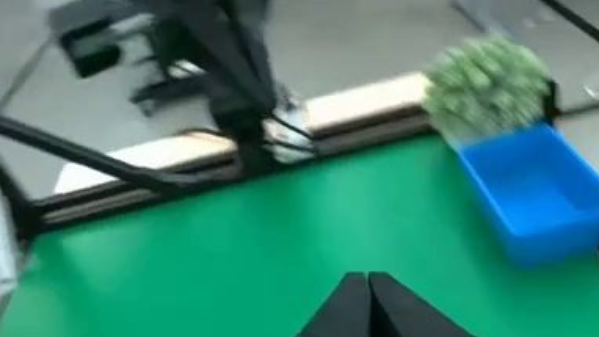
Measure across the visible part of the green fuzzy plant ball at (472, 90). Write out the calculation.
Actual span ≈ 15.7 cm
Edge pixels: (422, 107), (546, 66)
Span in the image = sqrt((546 - 422)^2 + (107 - 66)^2) = 131 px
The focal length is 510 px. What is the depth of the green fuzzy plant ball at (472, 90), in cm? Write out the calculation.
Depth = focal length * actual span / span in the image = 510 * 15.7 / 131 = 61.1 cm
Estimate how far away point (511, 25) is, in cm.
273.4
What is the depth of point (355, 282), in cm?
9.8
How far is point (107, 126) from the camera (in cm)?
280.2
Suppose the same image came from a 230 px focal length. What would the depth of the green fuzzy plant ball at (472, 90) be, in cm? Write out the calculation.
Depth = focal length * actual span / span in the image = 230 * 15.7 / 131 = 27.6 cm
